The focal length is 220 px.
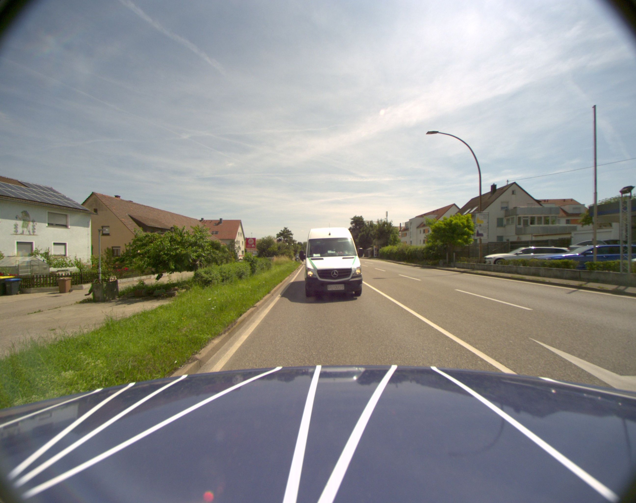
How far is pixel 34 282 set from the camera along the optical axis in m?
13.6

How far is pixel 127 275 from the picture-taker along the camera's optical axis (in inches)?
730

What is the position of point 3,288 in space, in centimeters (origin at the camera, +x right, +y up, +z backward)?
(-1827, -197, -1293)

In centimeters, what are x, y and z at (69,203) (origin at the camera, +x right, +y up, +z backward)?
(-2528, 511, -2257)

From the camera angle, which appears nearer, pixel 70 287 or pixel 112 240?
pixel 70 287

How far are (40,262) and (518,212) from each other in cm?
5225

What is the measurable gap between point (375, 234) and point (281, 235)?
23209 millimetres

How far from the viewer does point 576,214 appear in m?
53.6

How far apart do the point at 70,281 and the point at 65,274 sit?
19.4 ft

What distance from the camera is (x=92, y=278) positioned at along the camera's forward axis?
15.8m

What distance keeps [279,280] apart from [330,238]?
463 centimetres

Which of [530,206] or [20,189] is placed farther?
[530,206]

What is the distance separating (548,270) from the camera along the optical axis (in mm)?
10409

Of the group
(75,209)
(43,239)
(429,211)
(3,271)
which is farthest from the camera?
(429,211)

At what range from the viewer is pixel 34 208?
757 inches

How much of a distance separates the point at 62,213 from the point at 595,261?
38135mm

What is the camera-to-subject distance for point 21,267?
1539 centimetres

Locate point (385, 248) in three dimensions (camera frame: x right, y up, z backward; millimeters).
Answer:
(13296, 1115, -45149)

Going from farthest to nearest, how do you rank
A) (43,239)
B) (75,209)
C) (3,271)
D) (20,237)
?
1. (75,209)
2. (43,239)
3. (20,237)
4. (3,271)

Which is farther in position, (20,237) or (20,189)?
(20,189)

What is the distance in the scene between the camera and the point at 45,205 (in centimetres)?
1971

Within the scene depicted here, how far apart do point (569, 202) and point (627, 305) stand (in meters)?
77.1

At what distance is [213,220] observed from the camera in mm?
66928
